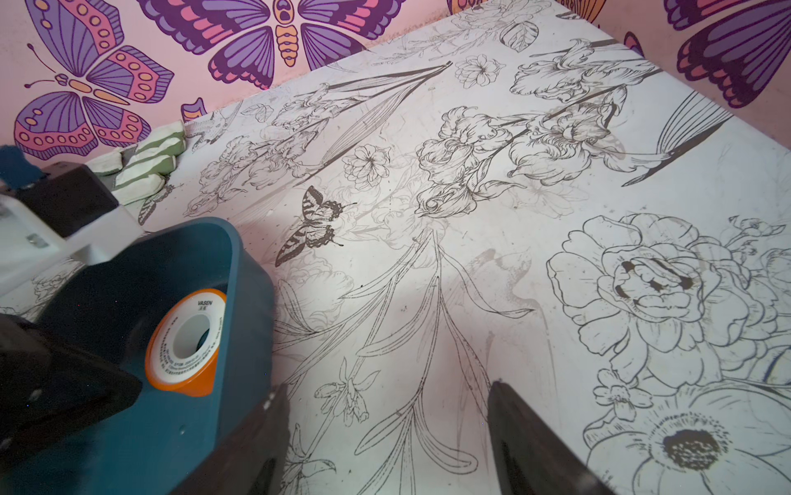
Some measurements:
In this picture, the labelled roll is left of the gripper or right?
Answer:
Left.
What is the projected distance from the fingertips to the labelled roll along the approach direction (inches)?
Answer:
3.8 in.
